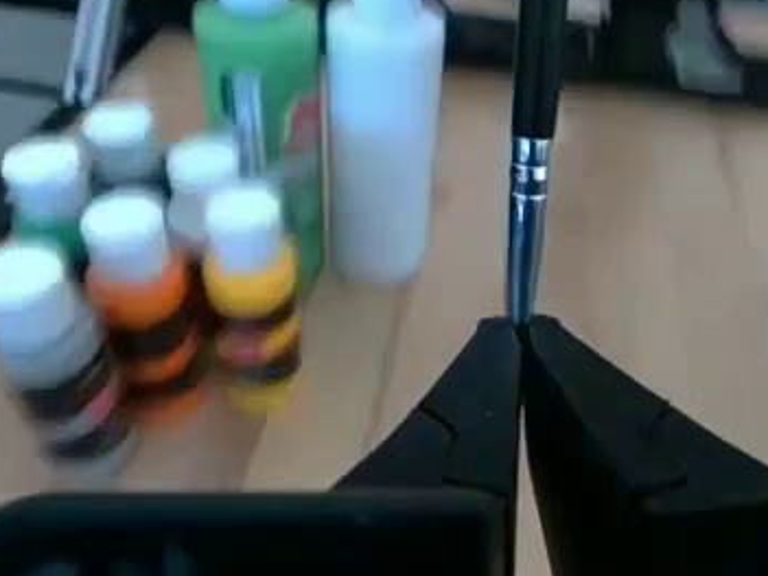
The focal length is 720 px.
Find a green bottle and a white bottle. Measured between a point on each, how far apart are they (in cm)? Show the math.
Green bottle: pixel (254, 27), depth ~ 27.1 cm
White bottle: pixel (386, 33), depth ~ 27.9 cm
Offset across the image ~ 4.9 cm
Depth offset = 27.9 - 27.1 = 0.8 cm
Total distance = sqrt(offset across the image**2 + depth offset**2) = sqrt(4.9**2 + 0.8**2) = 5.0 cm
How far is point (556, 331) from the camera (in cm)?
10.0
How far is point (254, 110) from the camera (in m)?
0.286
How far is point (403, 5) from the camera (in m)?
0.277
